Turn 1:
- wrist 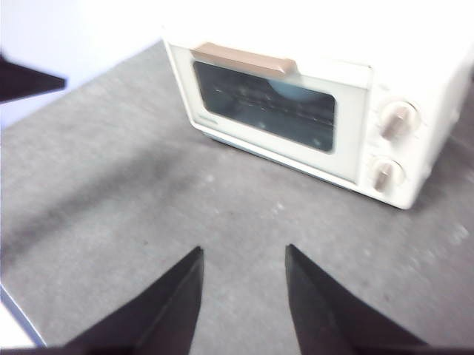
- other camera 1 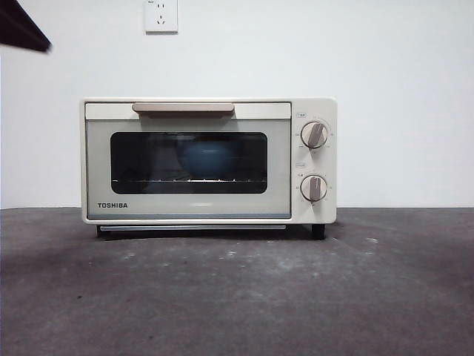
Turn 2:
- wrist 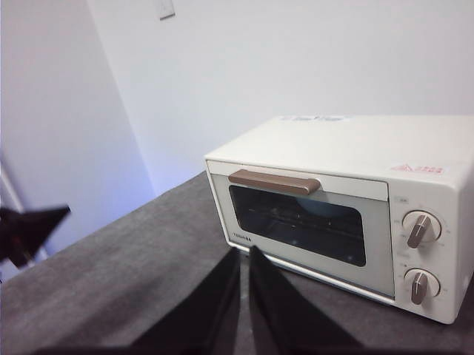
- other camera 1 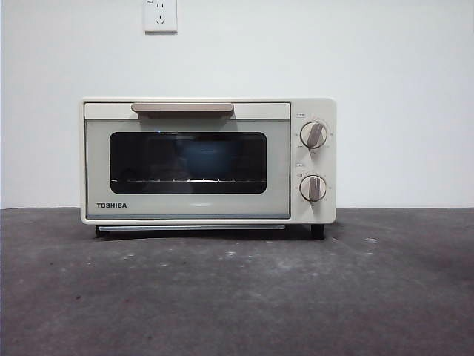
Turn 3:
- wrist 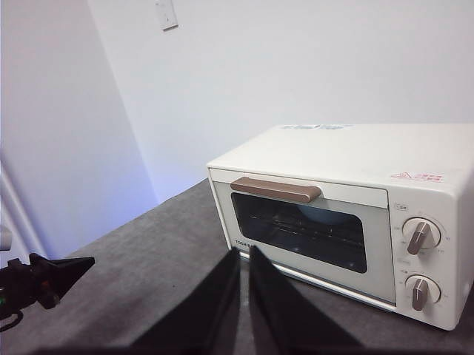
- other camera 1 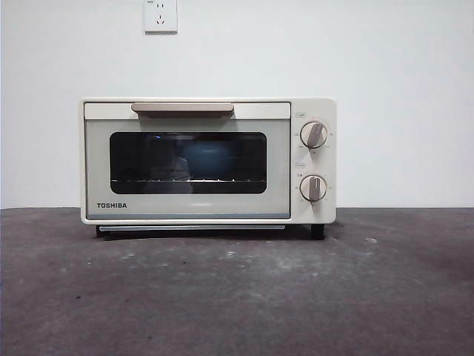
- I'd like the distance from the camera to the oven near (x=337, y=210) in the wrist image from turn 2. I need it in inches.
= 16.3
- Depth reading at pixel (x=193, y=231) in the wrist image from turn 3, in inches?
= 30.4
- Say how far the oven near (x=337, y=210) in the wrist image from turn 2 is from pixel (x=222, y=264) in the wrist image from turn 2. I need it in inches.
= 13.1
